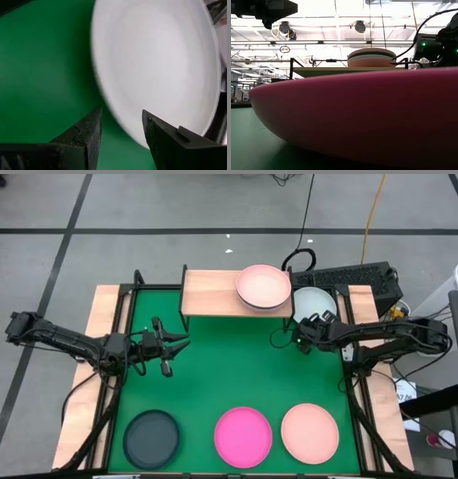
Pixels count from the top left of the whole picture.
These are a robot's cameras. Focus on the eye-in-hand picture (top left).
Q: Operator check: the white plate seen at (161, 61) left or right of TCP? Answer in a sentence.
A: The white plate seen at (161, 61) lies to the gripper's right.
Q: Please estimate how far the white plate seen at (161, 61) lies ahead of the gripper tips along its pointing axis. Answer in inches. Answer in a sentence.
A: Projected onto the approach axis, the distance from the fingertips to the white plate seen at (161, 61) comes to 3.8 in.
